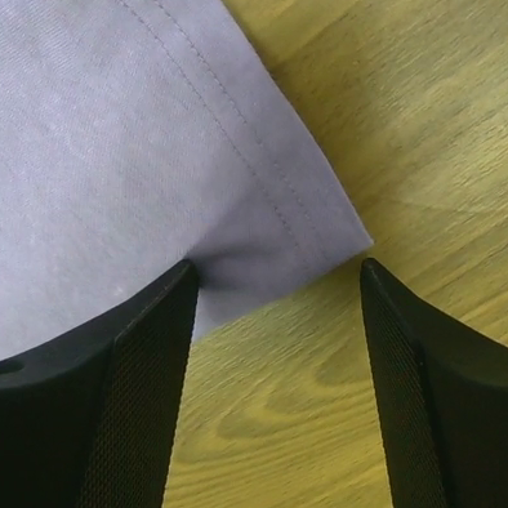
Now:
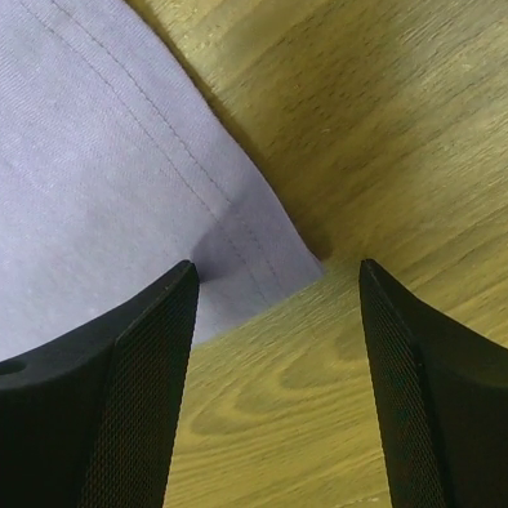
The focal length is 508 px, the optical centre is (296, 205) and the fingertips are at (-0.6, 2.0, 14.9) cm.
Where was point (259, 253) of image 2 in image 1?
[306, 219]
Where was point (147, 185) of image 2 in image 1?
[191, 147]
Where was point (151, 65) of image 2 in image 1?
[205, 19]
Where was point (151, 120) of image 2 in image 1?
[201, 77]
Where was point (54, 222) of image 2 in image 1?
[89, 190]
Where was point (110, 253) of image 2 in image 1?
[145, 224]
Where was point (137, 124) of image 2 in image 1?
[185, 81]
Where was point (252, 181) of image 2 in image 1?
[301, 142]
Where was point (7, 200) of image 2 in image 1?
[39, 167]
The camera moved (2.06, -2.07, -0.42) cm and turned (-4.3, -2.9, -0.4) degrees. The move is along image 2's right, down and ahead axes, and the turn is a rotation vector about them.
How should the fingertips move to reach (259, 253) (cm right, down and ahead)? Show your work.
Match in image 1: (306, 219)
Lens distortion: small
With the camera's turn undone = (306, 219) rotated by (4.3, 2.9, 0.4) degrees = (332, 181)
Shift in x = 332 - 259 = 73 px
Pixels from centre = 332 - 296 = 36 px
Depth = (focal length * move right - pixels from centre * move ahead) / shift = (508 * 2.06 - 36 * (-0.42)) / 73 = (1046.48 - (-15.12)) / 73 = 1061.6 / 73 = 14.5 cm
Right of the camera = (x - centre x) * depth / focal length = (259 - 296) * 14.5 / 508 = -1.1 cm
Down from the camera = (y - centre y) * depth / focal length = (253 - 205) * 14.5 / 508 = 1.4 cm
Offset = (right, down, depth) - fingertips = (-1.1, 1.4, 14.5) - (-0.6, 2.0, 14.9) = (-0.5, -0.6, -0.4) cm
Between the fingers? yes
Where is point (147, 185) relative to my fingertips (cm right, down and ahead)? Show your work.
Match in image 1: (191, 147)
Lens distortion: small
With the camera's turn undone = (191, 147) rotated by (4.3, 2.9, 0.4) degrees = (217, 108)
Shift in y = 108 - 185 = -77 px
Pixels from centre = 108 - 205 = -97 px
Depth = (focal length * move down - pixels from centre * move ahead) / shift = (508 * (-2.07) - (-97) * (-0.42)) / (-77) = (-1051.56 - 40.74) / (-77) = -1092.3 / (-77) = 14.2 cm
Right of the camera = (x - centre x) * depth / focal length = (147 - 296) * 14.2 / 508 = -4.2 cm
Down from the camera = (y - centre y) * depth / focal length = (185 - 205) * 14.2 / 508 = -0.6 cm
Offset = (right, down, depth) - fingertips = (-4.2, -0.6, 14.2) - (-0.6, 2.0, 14.9) = (-3.6, -2.6, -0.7) cm
Between the fingers? no
